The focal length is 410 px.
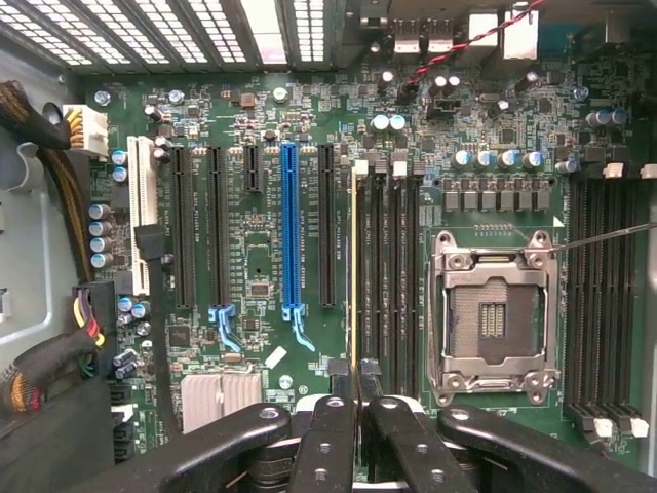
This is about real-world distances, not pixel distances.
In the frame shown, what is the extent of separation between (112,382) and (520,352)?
24.1 cm

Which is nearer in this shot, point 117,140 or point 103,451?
point 103,451

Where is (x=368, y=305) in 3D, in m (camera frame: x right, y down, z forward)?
(0.023, 0.031, 0.233)

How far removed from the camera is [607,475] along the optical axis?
77 mm

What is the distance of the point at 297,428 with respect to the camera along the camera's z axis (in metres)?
0.101

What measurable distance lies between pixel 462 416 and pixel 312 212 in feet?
0.503

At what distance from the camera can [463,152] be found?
225 mm

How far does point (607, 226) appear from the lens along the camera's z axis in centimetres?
23.1

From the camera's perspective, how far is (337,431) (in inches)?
3.65

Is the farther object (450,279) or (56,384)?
(450,279)

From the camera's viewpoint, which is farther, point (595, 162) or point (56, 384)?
point (595, 162)

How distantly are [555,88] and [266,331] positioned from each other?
0.712 ft

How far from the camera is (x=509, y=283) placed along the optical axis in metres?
0.232

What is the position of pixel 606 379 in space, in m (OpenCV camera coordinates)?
(0.164, 0.075, 0.235)

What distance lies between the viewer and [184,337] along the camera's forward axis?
0.236 m

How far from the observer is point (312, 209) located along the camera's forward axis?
0.764ft

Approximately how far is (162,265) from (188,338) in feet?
0.149
